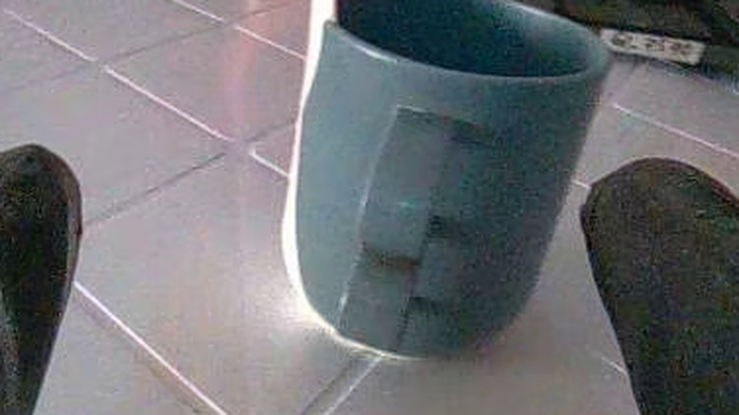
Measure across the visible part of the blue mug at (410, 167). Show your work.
Actual span: about 7.4 cm
Edges: (295, 141), (563, 202)
Apparent span = sqrt((563 - 295)^2 + (202 - 141)^2) = 275 px
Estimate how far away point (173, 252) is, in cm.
27.0
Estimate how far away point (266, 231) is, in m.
0.288
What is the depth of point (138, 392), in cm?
21.4
